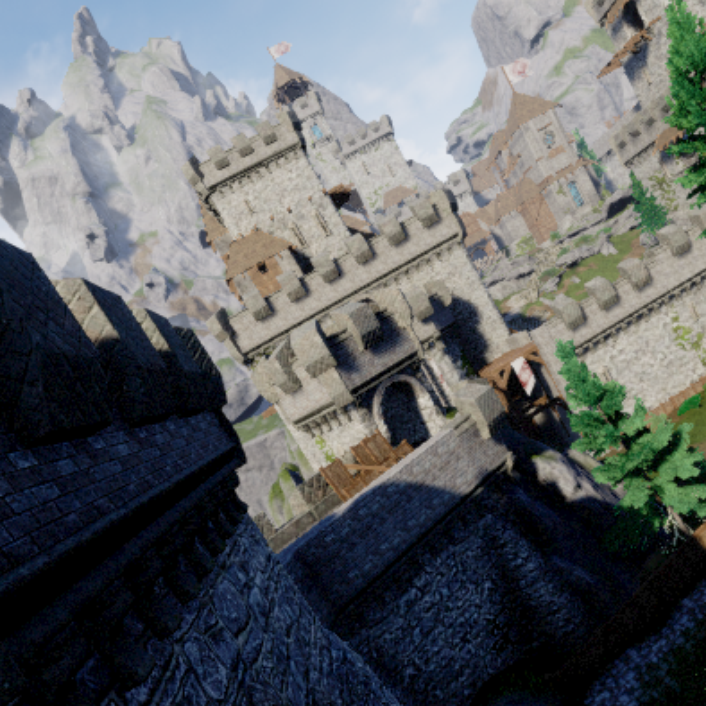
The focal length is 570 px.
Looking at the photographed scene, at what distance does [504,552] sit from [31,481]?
21334 mm

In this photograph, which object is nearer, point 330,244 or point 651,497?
point 651,497

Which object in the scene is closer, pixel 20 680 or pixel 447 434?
pixel 20 680

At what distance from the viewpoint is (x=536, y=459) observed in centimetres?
2551

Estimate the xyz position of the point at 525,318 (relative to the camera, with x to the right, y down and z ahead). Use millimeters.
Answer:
(22251, -4164, 72033)

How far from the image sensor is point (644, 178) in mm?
69488

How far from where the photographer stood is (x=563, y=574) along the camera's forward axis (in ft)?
73.4

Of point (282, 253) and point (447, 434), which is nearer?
point (447, 434)

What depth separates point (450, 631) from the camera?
20.6 m

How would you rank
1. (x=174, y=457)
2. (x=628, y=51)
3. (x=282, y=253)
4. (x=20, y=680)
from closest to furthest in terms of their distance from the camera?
(x=20, y=680), (x=174, y=457), (x=282, y=253), (x=628, y=51)

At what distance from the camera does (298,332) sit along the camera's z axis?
26.7m

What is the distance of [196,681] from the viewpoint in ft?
19.3

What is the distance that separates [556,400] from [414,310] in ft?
41.3

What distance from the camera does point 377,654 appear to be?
18.9 m

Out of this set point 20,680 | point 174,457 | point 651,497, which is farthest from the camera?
point 651,497

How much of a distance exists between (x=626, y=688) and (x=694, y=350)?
32.1 m

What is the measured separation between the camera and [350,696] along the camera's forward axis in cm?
1096

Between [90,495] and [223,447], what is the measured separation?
6.44 meters

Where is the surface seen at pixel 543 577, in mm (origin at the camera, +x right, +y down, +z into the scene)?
(8030, 9453, 22157)

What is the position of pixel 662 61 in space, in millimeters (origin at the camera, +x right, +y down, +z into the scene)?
(35445, -32577, 66620)

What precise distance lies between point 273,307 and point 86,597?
139ft

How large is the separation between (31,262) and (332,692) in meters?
8.52

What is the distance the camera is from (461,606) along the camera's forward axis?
2117 cm
